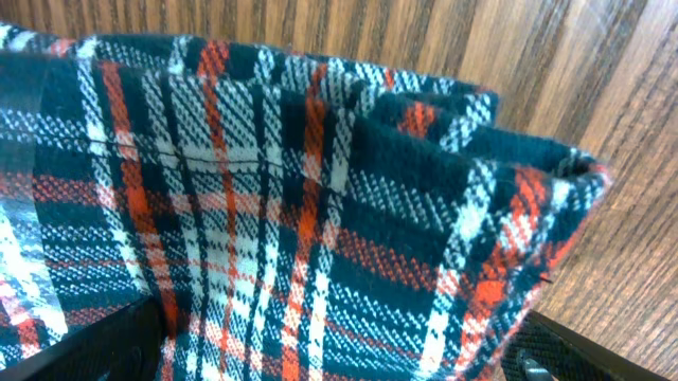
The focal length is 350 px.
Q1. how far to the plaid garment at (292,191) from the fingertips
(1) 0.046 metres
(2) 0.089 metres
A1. 1

